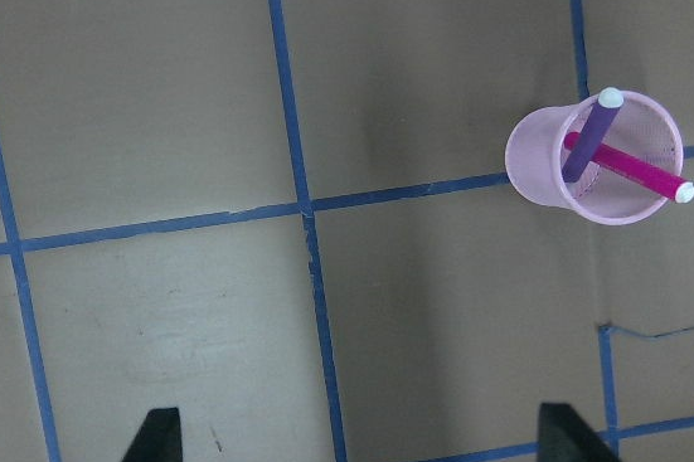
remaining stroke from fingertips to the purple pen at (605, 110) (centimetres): 22.5
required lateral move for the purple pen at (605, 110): right
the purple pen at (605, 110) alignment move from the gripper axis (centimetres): 17.3 to the right and 9.5 up
